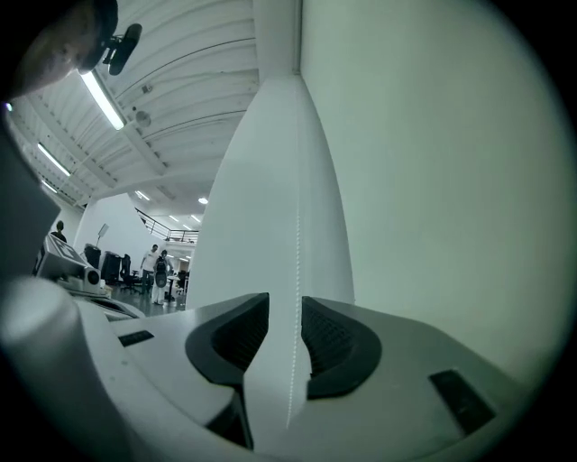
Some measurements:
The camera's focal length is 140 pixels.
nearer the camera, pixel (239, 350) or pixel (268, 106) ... Pixel (239, 350)
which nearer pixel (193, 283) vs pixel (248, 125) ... Pixel (193, 283)
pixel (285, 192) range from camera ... 216 mm
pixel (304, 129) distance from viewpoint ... 289 mm
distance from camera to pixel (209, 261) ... 177 mm
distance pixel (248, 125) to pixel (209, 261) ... 345 mm
